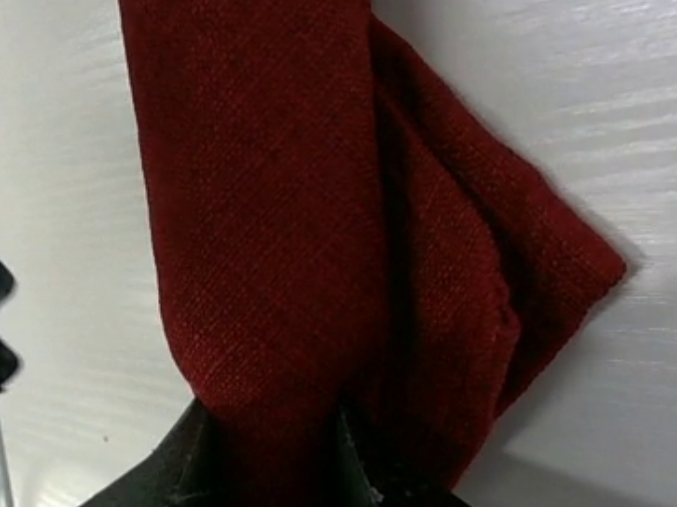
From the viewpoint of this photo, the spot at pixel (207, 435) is 12cm away.
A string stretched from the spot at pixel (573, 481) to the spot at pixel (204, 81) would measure 9cm.
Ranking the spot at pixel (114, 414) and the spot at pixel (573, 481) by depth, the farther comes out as the spot at pixel (114, 414).
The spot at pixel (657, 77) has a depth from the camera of 10cm.
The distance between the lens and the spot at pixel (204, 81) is 12cm.
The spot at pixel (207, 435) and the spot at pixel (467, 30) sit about 8cm from each other.
